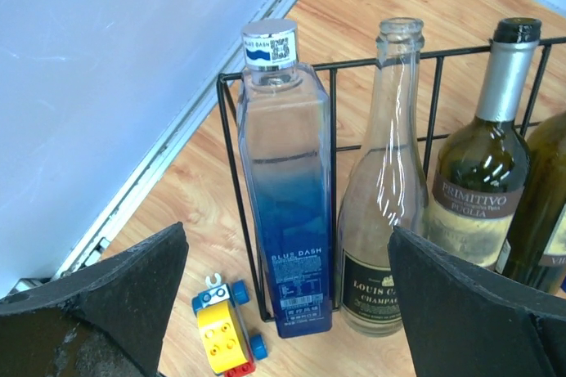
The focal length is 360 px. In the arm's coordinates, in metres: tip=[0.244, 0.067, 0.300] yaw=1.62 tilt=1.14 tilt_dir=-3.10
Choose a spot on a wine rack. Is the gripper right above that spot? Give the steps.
Wine rack: pixel (226, 78)
Going straight down, the gripper lands at: (284, 255)
Error right in the picture ≈ -0.043 m
Error up in the picture ≈ 0.121 m
Picture right, in the arm's axes = (cos(yaw), sin(yaw)) = (cos(1.62), sin(1.62)) = (-0.049, 0.999)
Picture up, in the arm's axes = (-sin(yaw), cos(yaw)) = (-0.999, -0.049)
Move = error right * picture right + error up * picture up = -0.043 * (-0.049, 0.999) + 0.121 * (-0.999, -0.049) = (-0.119, -0.049) m
Target = tip + move = (0.244, 0.067) + (-0.119, -0.049) = (0.125, 0.018) m
Length of the move = sqrt((-0.119)^2 + (-0.049)^2) = 0.129 m
Lined up (within 0.02 m)? 0.129 >= 0.02, so no
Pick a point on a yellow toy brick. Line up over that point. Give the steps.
Yellow toy brick: pixel (222, 335)
Going straight down, the gripper lands at: (284, 255)
Error right in the picture ≈ -0.059 m
Error up in the picture ≈ -0.071 m
Picture right, in the arm's axes = (cos(yaw), sin(yaw)) = (cos(1.62), sin(1.62)) = (-0.049, 0.999)
Picture up, in the arm's axes = (-sin(yaw), cos(yaw)) = (-0.999, -0.049)
Move = error right * picture right + error up * picture up = -0.059 * (-0.049, 0.999) + (-0.071) * (-0.999, -0.049) = (0.074, -0.055) m
Target = tip + move = (0.244, 0.067) + (0.074, -0.055) = (0.318, 0.012) m
Length of the move = sqrt(0.074^2 + (-0.055)^2) = 0.092 m
Lined up before the move (within 0.02 m)? 0.092 >= 0.02, so no
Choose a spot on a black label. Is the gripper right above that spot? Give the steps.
Black label: pixel (369, 294)
Going straight down, the gripper lands at: (284, 255)
Error right in the picture ≈ 0.079 m
Error up in the picture ≈ -0.032 m
Picture right, in the arm's axes = (cos(yaw), sin(yaw)) = (cos(1.62), sin(1.62)) = (-0.049, 0.999)
Picture up, in the arm's axes = (-sin(yaw), cos(yaw)) = (-0.999, -0.049)
Move = error right * picture right + error up * picture up = 0.079 * (-0.049, 0.999) + (-0.032) * (-0.999, -0.049) = (0.028, 0.080) m
Target = tip + move = (0.244, 0.067) + (0.028, 0.080) = (0.272, 0.147) m
Length of the move = sqrt(0.028^2 + 0.080^2) = 0.085 m
Lined up (within 0.02 m)? 0.085 >= 0.02, so no
